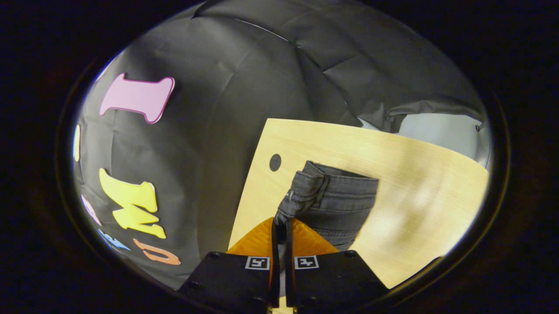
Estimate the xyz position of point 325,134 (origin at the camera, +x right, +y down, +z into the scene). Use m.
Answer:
(0.104, -0.070, 0.313)

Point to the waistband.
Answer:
(306, 192)

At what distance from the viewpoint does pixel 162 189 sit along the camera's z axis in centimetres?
37.3

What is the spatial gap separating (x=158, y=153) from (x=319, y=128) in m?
0.486

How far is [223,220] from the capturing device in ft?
1.913

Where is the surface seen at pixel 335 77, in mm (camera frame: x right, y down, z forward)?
(317, -537, 639)

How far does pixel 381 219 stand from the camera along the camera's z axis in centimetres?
17.2

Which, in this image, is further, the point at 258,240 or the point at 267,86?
the point at 267,86

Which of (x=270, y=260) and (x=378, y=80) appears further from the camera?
(x=378, y=80)

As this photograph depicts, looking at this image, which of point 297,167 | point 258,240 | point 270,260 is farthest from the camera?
point 297,167

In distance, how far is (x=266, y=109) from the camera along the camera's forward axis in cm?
54.2

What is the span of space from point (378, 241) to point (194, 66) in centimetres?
66.5

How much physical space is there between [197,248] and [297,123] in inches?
33.12

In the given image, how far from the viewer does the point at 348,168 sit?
0.249 meters

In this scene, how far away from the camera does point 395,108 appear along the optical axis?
2.233 ft

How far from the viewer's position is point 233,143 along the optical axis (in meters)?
0.510

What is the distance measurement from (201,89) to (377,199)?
0.549 m

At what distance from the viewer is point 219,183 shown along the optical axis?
20.25 inches
